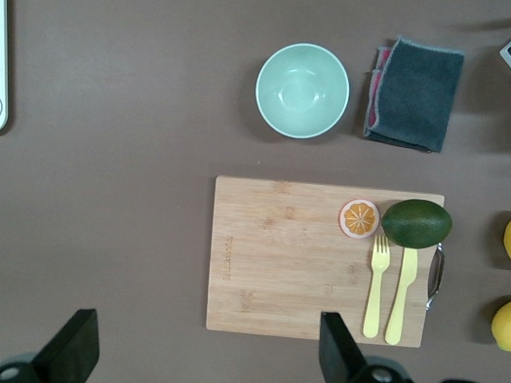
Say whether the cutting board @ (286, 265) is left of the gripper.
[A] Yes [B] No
[B]

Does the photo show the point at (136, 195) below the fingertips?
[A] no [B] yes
[A]

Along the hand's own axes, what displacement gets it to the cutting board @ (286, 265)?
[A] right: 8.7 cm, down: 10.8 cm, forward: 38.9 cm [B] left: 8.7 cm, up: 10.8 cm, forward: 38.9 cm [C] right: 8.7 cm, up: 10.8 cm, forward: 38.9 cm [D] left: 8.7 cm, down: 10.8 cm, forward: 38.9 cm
[A]

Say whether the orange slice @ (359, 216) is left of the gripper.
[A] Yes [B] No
[B]

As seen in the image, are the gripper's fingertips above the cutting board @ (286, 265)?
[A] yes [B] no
[B]

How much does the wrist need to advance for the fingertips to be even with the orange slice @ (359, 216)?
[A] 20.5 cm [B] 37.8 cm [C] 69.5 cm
[B]

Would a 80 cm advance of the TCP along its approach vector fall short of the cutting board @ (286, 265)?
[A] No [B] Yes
[A]

